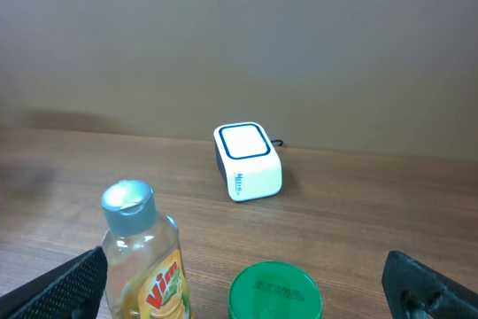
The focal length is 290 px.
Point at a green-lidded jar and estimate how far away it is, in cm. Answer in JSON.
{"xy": [274, 292], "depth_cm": 20.4}
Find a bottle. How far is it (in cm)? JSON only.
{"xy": [146, 291], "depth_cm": 19.2}
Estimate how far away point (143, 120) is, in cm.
71.2
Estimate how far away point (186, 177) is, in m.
0.53
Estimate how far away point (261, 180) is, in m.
0.45
